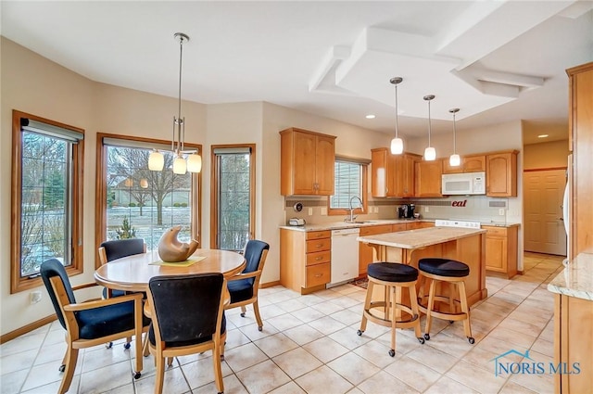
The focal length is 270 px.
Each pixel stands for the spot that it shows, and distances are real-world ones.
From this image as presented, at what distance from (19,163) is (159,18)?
1957mm

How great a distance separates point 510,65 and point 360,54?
5.91 ft

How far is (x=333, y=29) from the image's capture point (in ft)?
7.29

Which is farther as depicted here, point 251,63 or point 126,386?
point 251,63

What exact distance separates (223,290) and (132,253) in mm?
1686

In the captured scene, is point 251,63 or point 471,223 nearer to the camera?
point 251,63

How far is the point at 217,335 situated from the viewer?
5.70ft

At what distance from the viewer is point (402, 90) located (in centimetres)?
295

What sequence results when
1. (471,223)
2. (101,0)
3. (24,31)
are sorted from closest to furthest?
(101,0) → (24,31) → (471,223)

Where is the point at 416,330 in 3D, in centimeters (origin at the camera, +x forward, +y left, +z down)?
(245, -110, 123)

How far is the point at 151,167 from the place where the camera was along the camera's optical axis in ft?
7.51

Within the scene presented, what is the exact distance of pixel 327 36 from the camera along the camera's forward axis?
2326mm

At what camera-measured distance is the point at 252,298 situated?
2.58 meters

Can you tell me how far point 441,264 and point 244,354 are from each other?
2.01 meters

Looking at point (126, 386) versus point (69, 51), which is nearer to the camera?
point (126, 386)

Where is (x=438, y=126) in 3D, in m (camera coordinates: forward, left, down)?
(5.18, -2.77, -1.37)

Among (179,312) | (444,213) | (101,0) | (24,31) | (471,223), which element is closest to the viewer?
(179,312)

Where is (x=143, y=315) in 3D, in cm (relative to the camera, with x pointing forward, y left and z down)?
(200, 115, 89)

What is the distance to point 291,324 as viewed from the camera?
9.14ft

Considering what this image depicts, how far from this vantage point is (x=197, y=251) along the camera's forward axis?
9.34 feet

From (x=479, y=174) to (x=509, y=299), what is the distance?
234 centimetres

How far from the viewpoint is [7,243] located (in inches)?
97.0

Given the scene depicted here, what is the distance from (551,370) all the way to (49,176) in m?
4.97
